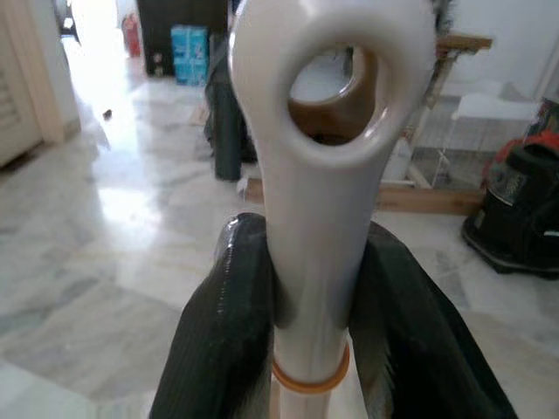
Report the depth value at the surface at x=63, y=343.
Around 87.5 centimetres.
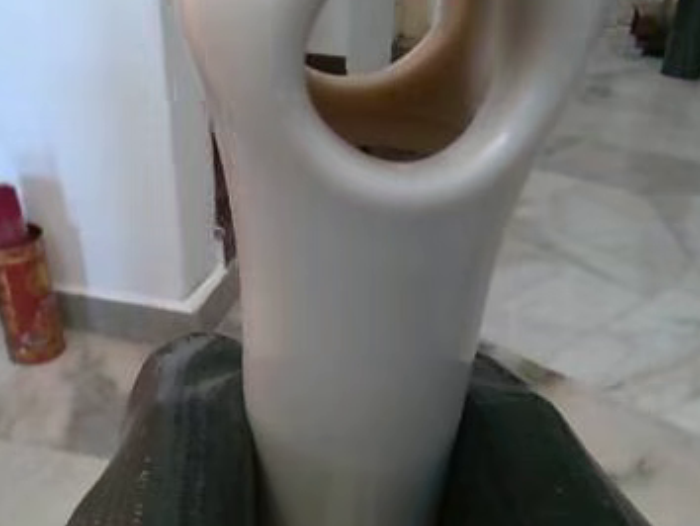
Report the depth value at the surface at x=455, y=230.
Around 6.4 centimetres.
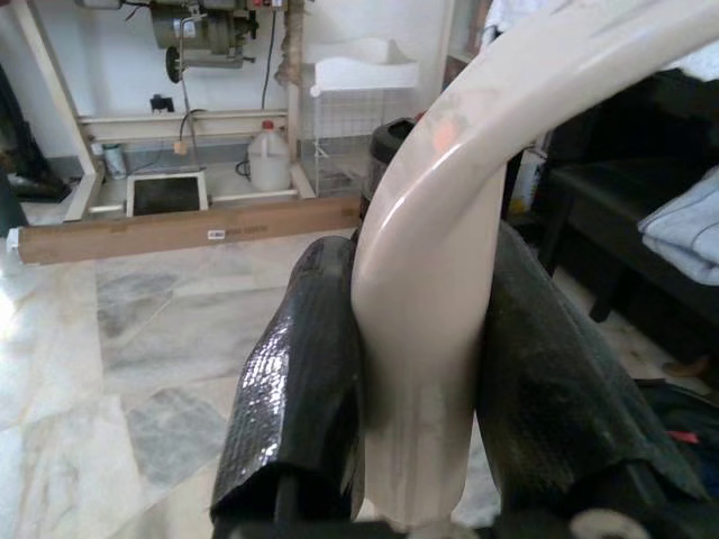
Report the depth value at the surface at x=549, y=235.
Around 94.3 centimetres.
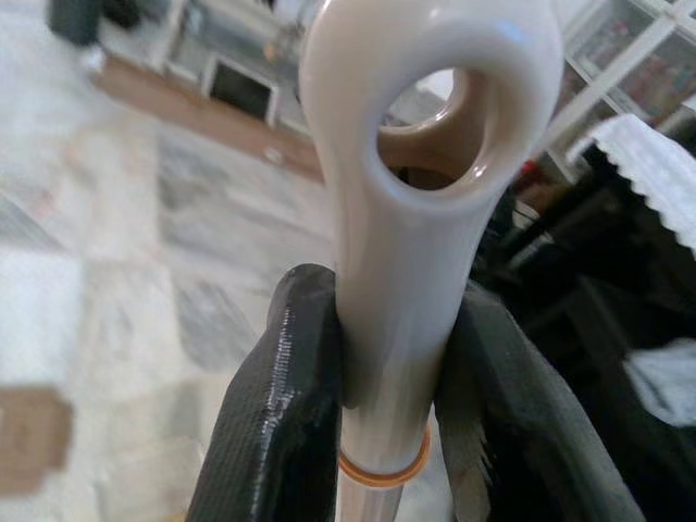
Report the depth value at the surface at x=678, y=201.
Around 101.5 centimetres.
